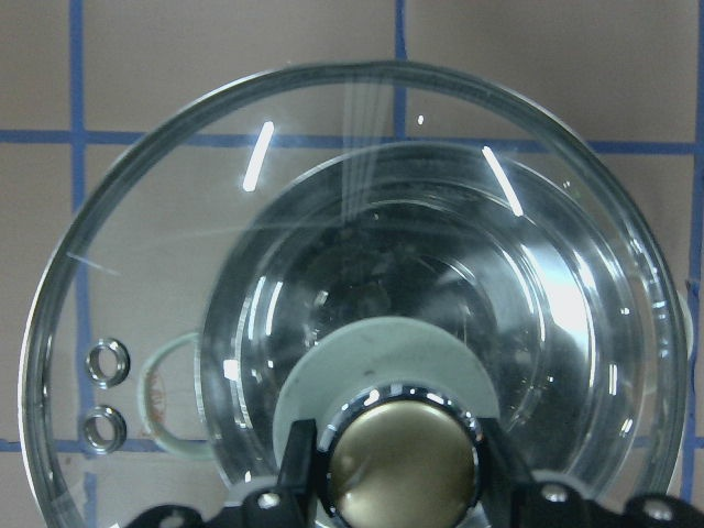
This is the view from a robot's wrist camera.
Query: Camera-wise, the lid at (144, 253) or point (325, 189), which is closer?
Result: point (325, 189)
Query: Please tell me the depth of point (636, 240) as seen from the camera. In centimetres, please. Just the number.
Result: 20.2
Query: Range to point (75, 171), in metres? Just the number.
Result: 0.384
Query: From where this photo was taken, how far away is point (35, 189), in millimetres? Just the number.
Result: 384
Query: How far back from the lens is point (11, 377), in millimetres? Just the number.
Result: 391
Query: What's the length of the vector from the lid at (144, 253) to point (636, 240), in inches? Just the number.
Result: 12.9
